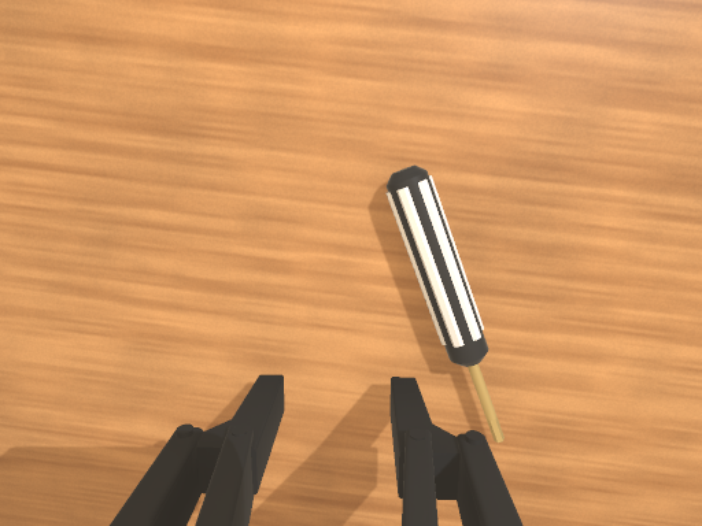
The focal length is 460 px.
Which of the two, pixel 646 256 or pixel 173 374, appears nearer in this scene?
pixel 646 256

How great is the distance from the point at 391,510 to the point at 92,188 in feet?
0.56

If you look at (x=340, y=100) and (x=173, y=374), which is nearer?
(x=340, y=100)

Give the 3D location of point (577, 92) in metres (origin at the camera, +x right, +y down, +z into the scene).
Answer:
(0.073, -0.055, 0.148)

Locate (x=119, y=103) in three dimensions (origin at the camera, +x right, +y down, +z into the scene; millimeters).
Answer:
(-79, -54, 156)

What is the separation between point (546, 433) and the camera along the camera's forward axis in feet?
0.58

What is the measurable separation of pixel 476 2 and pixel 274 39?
0.212 ft

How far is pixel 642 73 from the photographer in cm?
14.6

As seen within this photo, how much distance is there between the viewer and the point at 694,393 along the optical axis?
0.17 m

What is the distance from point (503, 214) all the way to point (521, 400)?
0.07 m

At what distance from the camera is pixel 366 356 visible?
17.4 cm

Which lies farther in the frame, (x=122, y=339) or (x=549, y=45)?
(x=122, y=339)

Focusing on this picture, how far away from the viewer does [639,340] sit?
167 mm

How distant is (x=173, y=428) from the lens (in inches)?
7.30

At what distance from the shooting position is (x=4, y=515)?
0.657ft

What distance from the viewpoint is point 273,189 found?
16.1 centimetres

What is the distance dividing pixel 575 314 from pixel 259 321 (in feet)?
0.38
